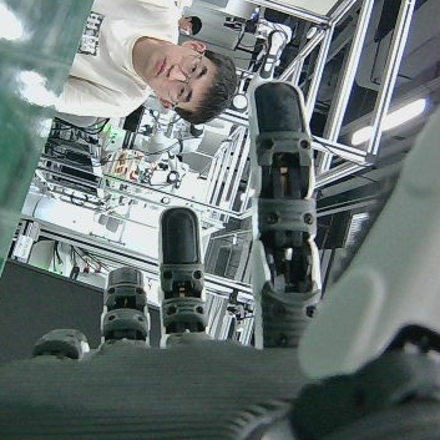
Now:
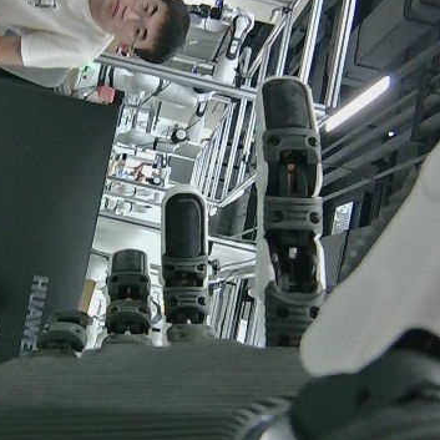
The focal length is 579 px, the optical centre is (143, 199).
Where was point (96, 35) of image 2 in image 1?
[136, 87]
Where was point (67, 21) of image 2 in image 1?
[108, 71]
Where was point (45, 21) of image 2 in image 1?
[84, 69]
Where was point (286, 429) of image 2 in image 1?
on the gripper
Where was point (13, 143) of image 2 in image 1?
hidden
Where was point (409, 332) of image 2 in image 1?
on the gripper
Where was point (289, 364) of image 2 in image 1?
on the gripper
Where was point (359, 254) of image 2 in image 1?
on the gripper
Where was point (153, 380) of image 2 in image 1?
on the gripper
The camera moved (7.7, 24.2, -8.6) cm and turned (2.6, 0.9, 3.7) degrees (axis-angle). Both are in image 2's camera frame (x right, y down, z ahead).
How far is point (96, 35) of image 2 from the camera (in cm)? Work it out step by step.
Match in image 1: (136, 87)
Lens distortion: small
Corrected for the turn = (136, 87) rotated by (-2.6, -0.9, -3.7) degrees = (121, 115)
Parallax in y = 115 - 35 = 80 px
Pixels from centre = 115 - 199 = -84 px
Depth = (focal length * move down - pixels from centre * move ahead) / parallax = (579 * 24.2 - (-84) * (-8.6)) / 80 = (14011.8 - 722.4) / 80 = 13289.4 / 80 = 166.1 cm
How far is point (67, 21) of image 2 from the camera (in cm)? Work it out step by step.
Match in image 1: (108, 71)
Lens distortion: small
Corrected for the turn = (108, 71) rotated by (-2.6, -0.9, -3.7) degrees = (92, 101)
Parallax in y = 101 - 21 = 80 px
Pixels from centre = 101 - 199 = -98 px
Depth = (focal length * move down - pixels from centre * move ahead) / parallax = (579 * 24.2 - (-98) * (-8.6)) / 80 = (14011.8 - 842.8) / 80 = 13169 / 80 = 164.6 cm
